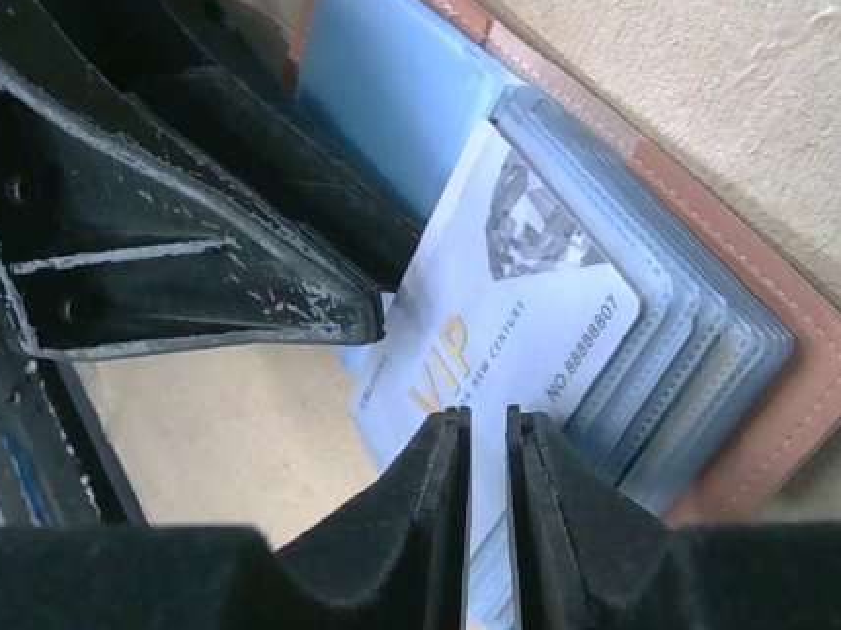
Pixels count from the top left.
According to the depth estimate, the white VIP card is 15.8 cm from the camera.
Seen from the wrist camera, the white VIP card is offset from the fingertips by 0.5 cm right.
